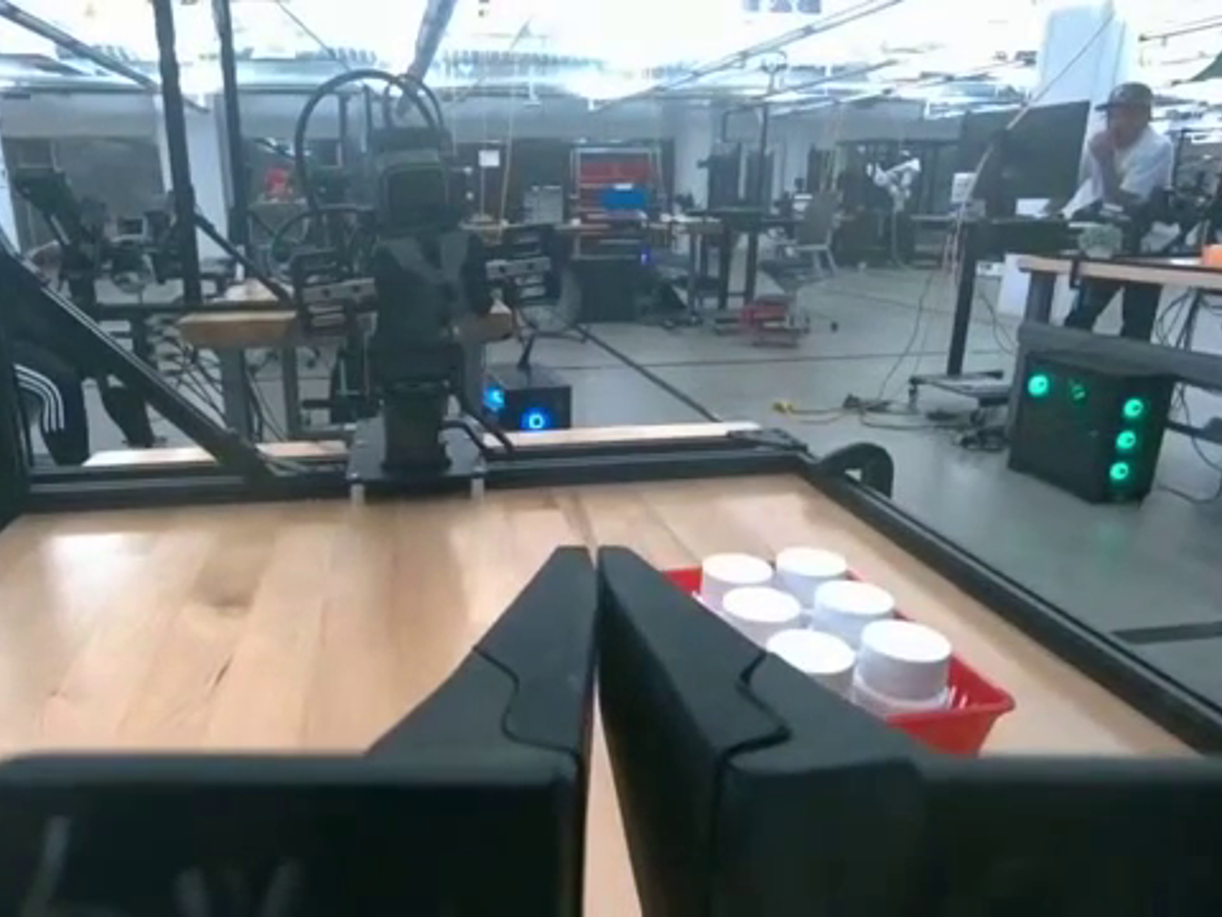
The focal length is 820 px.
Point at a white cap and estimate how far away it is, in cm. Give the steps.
Pixel: (902, 645)
Opposite edges: (900, 699), (907, 623)
Span in pixels = sqrt((907 - 900)**2 + (699 - 623)**2) = 76 px
Physical span ~ 3.5 cm
Depth = focal length * physical span / span in pixels = 820 * 3.5 / 76 = 37.8 cm
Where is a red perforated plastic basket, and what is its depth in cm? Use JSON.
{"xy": [953, 729], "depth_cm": 33.4}
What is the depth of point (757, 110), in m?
4.966
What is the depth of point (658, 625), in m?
0.080
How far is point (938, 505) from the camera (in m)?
3.176
